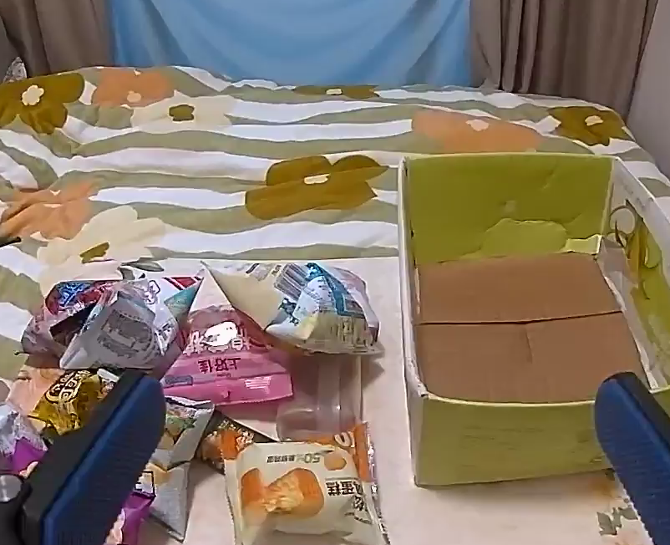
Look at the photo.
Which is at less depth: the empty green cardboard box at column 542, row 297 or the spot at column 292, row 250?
The empty green cardboard box at column 542, row 297

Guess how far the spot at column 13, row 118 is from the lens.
1145mm

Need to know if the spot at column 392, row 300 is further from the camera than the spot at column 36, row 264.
No

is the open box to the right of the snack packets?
Yes, the box sits to the right of the packets.

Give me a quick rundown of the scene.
A pile of assorted snack packets sits on the left of a pale surface, with an open box on the right. Behind them is a bed with a striped, floral cover, and curtains hang at the back. Two gripper fingers reach in from the lower left and lower right.

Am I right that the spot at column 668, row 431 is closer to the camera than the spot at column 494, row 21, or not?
Yes

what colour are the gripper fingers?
They're dark blue with black edges.

